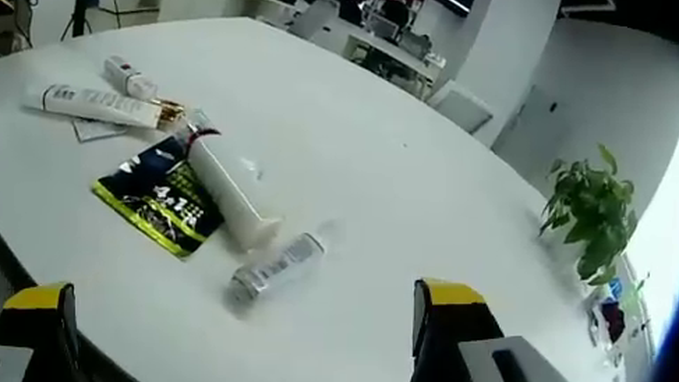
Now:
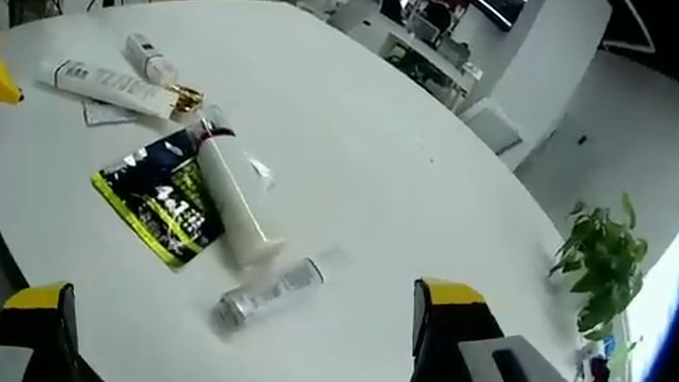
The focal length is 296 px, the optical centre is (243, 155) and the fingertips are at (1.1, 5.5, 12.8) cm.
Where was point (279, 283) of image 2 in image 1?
[284, 256]
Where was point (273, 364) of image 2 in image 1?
[292, 334]
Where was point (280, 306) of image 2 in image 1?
[289, 277]
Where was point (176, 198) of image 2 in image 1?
[174, 196]
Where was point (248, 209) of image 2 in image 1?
[244, 197]
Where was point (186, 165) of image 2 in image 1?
[178, 166]
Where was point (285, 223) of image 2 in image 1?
[279, 204]
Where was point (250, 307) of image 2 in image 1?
[261, 281]
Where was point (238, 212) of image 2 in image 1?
[234, 202]
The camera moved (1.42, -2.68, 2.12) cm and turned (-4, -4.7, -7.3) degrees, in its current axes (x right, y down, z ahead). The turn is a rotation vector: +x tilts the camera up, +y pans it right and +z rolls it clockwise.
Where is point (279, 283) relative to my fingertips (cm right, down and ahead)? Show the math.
In image 1: (284, 256)
Lens distortion: too large to triangulate
Estimated depth ~ 20.5 cm
Right of the camera ~ 2.7 cm
Down from the camera ~ 9.6 cm
Offset = (right, down, depth) - fingertips = (2.7, 9.6, 20.5) - (1.1, 5.5, 12.8) = (1.6, 4.1, 7.7) cm
Would the fingertips close on that exact spot? no
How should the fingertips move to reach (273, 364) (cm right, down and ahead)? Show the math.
In image 1: (292, 334)
Lens distortion: too large to triangulate
Estimated depth ~ 18.3 cm
Right of the camera ~ 2.3 cm
Down from the camera ~ 16.0 cm
Offset = (right, down, depth) - fingertips = (2.3, 16.0, 18.3) - (1.1, 5.5, 12.8) = (1.2, 10.5, 5.5) cm
Would the fingertips close on that exact spot? no
